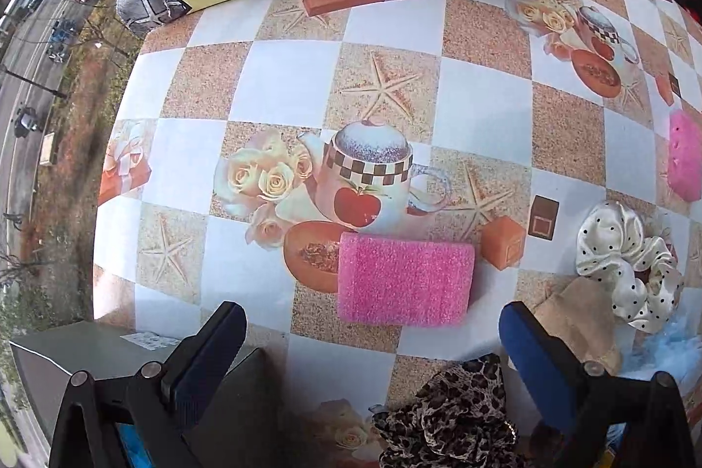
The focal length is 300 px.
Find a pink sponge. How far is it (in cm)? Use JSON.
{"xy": [407, 279], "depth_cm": 14.7}
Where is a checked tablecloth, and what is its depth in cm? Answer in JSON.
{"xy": [483, 104], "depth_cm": 17.0}
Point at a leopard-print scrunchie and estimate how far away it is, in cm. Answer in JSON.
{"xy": [458, 429], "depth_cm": 13.2}
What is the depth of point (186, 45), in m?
0.180
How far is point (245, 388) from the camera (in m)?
0.137
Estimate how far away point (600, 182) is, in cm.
16.4
